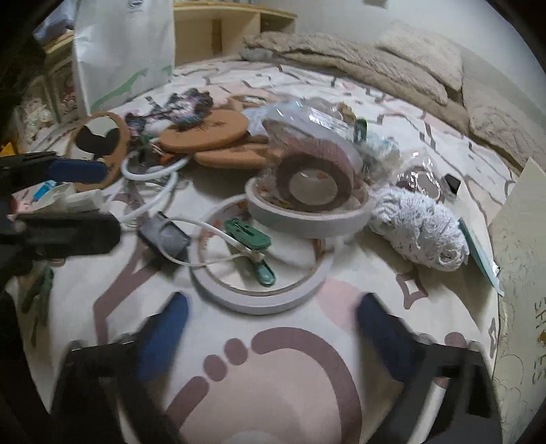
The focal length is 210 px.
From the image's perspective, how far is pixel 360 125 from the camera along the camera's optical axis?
13.4cm

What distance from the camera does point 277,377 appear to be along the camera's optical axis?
0.280 feet

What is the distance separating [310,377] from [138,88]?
1.994ft

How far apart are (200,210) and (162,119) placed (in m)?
0.149

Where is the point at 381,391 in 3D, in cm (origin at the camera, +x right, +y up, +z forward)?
(5.5, -8.1, 7.7)

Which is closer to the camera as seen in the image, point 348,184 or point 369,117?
point 348,184

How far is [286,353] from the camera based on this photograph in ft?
0.307

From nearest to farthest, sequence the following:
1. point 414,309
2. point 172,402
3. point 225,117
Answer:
point 172,402 < point 414,309 < point 225,117

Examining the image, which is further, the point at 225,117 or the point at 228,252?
the point at 225,117

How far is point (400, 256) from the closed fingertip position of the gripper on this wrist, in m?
0.091

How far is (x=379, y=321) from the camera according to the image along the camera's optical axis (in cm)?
8.3

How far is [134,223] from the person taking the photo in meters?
0.142

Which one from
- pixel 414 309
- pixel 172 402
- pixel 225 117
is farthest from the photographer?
pixel 225 117

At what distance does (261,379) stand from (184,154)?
0.184 meters

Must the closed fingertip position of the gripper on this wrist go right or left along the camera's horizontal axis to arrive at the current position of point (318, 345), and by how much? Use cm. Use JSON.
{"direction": "right", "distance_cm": 2.1}

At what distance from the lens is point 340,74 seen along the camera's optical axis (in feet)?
1.790

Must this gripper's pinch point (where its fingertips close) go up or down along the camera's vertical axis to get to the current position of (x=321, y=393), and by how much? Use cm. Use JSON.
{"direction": "down", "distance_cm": 4.1}

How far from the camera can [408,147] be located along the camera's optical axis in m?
0.254

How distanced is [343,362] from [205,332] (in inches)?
2.90

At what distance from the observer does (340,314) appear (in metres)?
0.107

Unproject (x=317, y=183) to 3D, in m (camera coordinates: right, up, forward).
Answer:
(0.024, 0.029, 0.116)

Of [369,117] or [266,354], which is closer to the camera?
[266,354]

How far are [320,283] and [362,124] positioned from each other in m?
0.119

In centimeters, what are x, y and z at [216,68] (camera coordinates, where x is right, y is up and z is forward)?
(-20.0, 56.2, 52.8)

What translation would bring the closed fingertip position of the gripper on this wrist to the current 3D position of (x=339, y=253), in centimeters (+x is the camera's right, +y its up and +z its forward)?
(4.1, 2.5, 0.4)

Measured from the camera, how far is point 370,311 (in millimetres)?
93

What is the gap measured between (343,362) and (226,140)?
0.612ft
